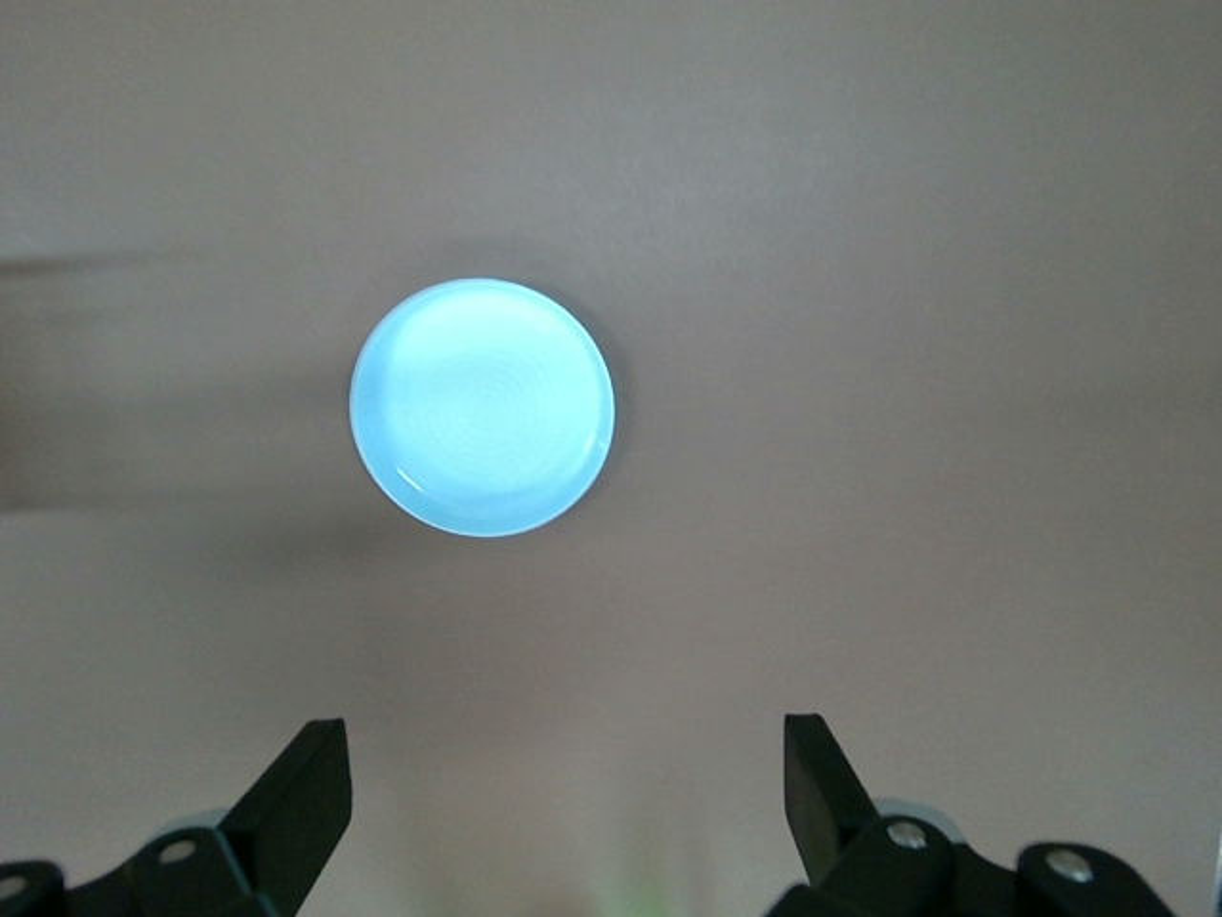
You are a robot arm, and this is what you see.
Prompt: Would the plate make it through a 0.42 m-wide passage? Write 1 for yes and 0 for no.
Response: 1

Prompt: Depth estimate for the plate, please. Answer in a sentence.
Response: It's roughly 0.533 m from the lens.

